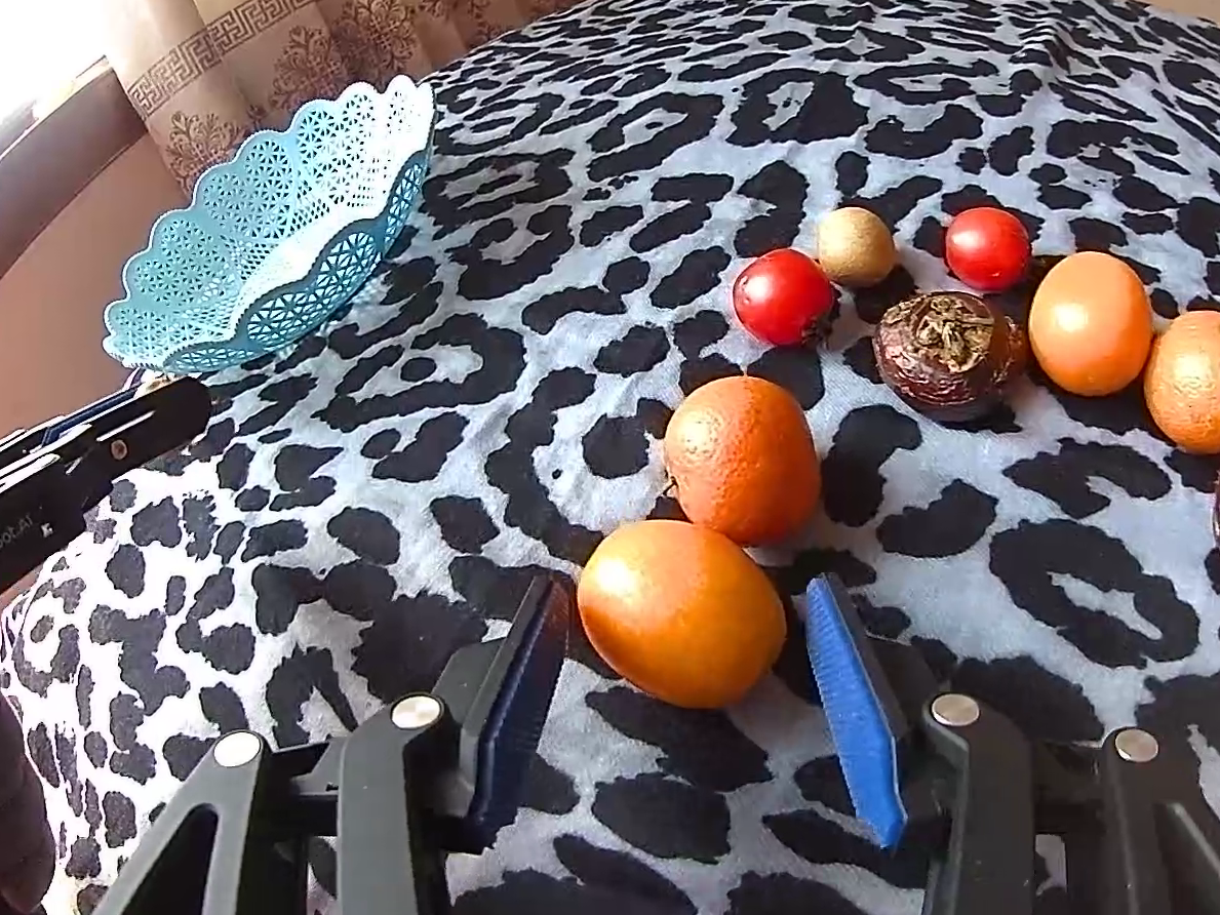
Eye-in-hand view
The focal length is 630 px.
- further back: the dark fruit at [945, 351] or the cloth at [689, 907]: dark fruit
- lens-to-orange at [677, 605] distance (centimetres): 11.5
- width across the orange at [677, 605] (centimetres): 4.2
